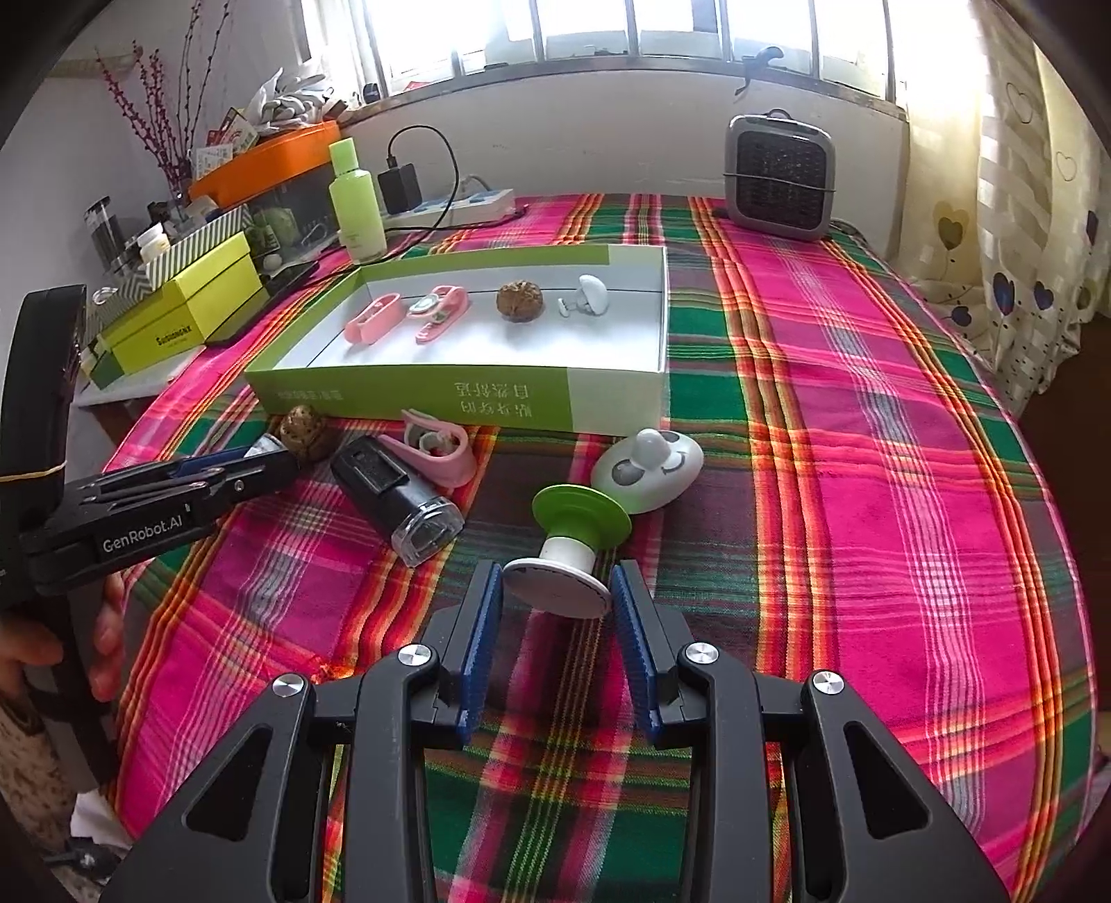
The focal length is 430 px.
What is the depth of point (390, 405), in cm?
20.0
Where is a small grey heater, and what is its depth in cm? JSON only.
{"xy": [781, 164], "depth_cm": 29.8}
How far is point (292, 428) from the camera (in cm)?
18.3
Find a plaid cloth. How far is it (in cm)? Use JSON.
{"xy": [869, 525], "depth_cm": 13.7}
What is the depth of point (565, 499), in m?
0.129
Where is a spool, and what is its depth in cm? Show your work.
Position in the image: (584, 522)
Edge pixels: (550, 612), (584, 487)
Size in pixels = √((584 - 550)² + (612 - 487)²) = 130 px
Real size ≈ 4.1 cm
Distance = focal length · real size / size in pixels = 430 · 4.1 / 130 = 13.6 cm
